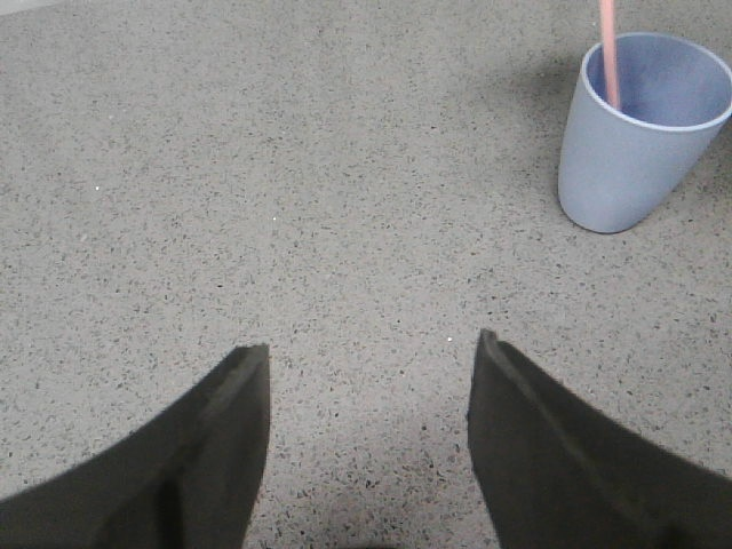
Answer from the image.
Question: Tell me how far into the scene pixel <434, 350> sits, measured from the camera. Answer in a sentence.
Answer: Pixel <434, 350> sits about 12.9 inches away.

Question: Tell me how far into the scene pixel <196, 110> sits, measured from the camera. Answer in a sentence.
Answer: Pixel <196, 110> sits about 17.8 inches away.

Question: Tell me how far into the scene pixel <182, 472> sits, measured from the camera. Answer in a sentence.
Answer: Pixel <182, 472> sits about 2.9 inches away.

Question: Tell me how far into the scene pixel <268, 400> sits, measured from the camera. Answer in a sentence.
Answer: Pixel <268, 400> sits about 4.5 inches away.

